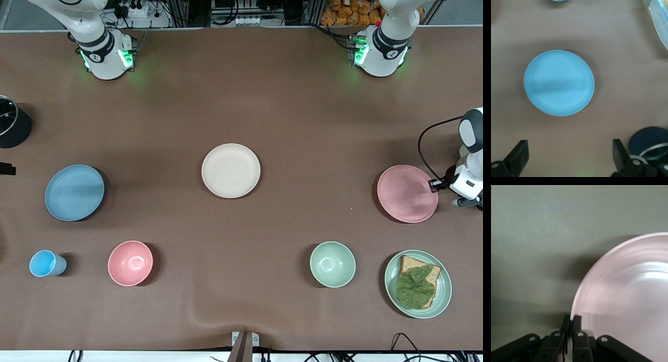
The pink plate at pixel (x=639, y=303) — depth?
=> 6.7 in.
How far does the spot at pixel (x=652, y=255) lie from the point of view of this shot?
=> 6.2 in.
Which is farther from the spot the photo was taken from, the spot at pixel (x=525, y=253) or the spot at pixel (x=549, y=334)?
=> The spot at pixel (x=525, y=253).
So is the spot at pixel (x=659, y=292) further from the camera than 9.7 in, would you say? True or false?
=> False.
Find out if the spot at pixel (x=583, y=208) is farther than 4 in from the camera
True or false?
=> True.
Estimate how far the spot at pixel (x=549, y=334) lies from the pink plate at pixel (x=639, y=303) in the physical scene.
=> 4.4 in.
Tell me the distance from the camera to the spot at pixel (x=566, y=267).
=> 6.7 in.
